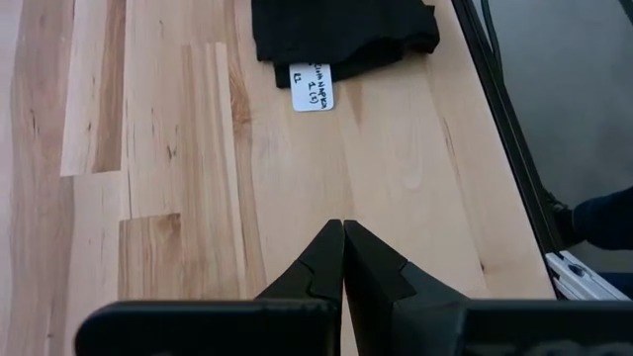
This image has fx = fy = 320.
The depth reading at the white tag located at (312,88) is 10.8 inches.
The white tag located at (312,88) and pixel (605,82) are 65.9 inches apart.
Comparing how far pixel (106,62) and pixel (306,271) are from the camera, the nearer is pixel (306,271).
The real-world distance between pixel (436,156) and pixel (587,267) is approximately 5.3 inches.
